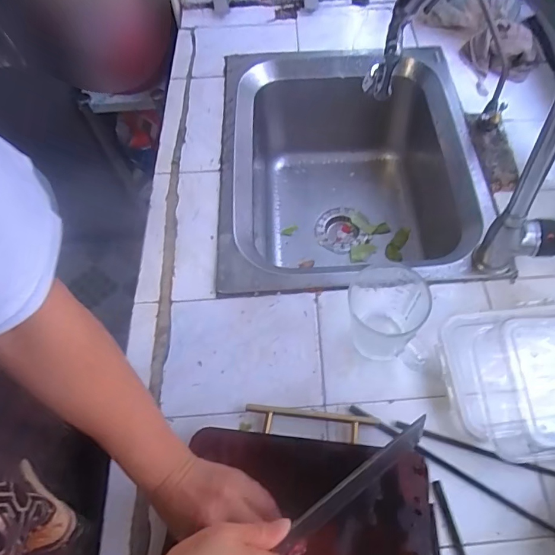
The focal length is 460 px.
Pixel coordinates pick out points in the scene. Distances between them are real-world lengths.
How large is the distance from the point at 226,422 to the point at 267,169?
0.579 m

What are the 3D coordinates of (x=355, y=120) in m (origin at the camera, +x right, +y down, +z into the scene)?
(0.163, -0.324, 0.936)

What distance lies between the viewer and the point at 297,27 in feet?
2.906

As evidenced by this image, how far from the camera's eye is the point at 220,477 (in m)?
0.441

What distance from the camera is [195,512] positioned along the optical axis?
41.6 centimetres

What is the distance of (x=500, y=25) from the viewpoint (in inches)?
29.55

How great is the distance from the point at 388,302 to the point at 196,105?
18.41 inches

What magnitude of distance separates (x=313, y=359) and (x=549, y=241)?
323 millimetres

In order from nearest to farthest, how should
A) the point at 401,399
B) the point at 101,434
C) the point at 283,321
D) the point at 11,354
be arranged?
the point at 11,354 → the point at 101,434 → the point at 401,399 → the point at 283,321

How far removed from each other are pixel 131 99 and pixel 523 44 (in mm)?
787

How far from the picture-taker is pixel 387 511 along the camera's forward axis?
44.7 cm

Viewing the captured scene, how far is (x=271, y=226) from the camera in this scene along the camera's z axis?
3.044 feet

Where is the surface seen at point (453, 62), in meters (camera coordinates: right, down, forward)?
(0.326, -0.395, 0.818)

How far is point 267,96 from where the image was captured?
2.882 feet

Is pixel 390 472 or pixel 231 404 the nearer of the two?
pixel 390 472

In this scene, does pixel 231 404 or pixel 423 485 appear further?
pixel 231 404

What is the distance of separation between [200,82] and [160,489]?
2.126 feet

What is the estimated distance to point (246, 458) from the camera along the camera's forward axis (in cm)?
50.0

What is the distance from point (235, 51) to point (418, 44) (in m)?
0.334

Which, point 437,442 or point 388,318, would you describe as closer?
point 437,442

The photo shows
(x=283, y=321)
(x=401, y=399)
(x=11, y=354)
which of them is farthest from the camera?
(x=283, y=321)

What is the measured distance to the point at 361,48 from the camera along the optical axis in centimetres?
84.3

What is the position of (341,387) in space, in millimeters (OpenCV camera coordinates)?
(78, 129, 539)
